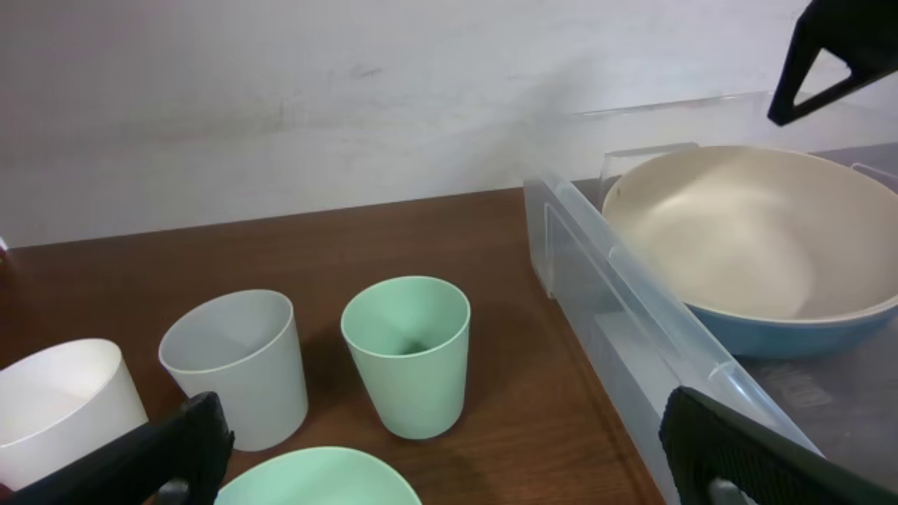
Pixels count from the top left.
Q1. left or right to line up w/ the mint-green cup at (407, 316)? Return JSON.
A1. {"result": "left"}

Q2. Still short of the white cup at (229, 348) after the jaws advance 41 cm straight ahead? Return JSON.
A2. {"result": false}

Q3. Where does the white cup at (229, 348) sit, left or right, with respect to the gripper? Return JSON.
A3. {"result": "left"}

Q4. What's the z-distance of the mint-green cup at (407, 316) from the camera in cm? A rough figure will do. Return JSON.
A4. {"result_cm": 31}

